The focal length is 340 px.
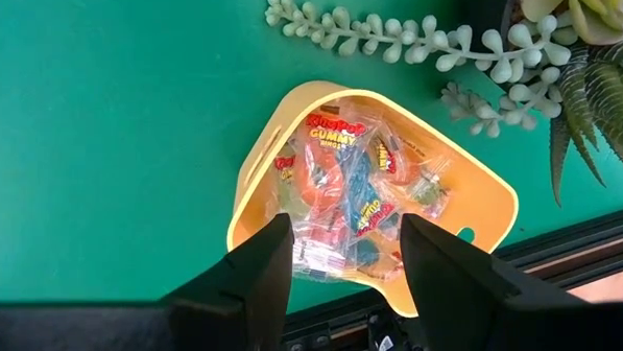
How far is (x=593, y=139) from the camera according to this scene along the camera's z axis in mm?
120

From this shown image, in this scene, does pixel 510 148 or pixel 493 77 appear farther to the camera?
pixel 510 148

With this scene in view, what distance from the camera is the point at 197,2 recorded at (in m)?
0.16

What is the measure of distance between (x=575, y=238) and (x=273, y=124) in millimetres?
324

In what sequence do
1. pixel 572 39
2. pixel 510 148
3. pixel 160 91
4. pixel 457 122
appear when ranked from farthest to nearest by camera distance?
pixel 510 148 → pixel 457 122 → pixel 160 91 → pixel 572 39

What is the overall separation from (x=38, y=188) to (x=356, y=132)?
6.61 inches

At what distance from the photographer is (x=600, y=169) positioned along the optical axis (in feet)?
0.95

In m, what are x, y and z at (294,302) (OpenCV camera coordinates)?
(-0.013, 0.100, 0.267)

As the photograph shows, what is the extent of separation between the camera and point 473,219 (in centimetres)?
21.3

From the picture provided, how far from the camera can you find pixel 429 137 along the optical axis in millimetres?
190

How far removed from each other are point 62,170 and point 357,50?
169 mm

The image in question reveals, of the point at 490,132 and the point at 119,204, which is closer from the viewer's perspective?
the point at 490,132

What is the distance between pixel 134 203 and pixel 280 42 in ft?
0.40

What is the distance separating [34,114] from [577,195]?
1.315ft

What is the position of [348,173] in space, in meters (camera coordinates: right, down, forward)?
(0.018, -0.001, 0.165)

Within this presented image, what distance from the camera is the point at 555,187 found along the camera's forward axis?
0.17m

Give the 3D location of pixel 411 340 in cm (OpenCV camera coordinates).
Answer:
(7.4, 12.0, 24.6)

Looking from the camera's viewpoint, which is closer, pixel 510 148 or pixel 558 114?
pixel 558 114

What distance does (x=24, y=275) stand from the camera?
0.655ft

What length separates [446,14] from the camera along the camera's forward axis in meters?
0.19

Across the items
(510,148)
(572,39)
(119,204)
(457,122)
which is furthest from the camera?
(510,148)

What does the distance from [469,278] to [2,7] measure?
0.646ft

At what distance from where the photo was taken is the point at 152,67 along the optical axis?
0.16 metres
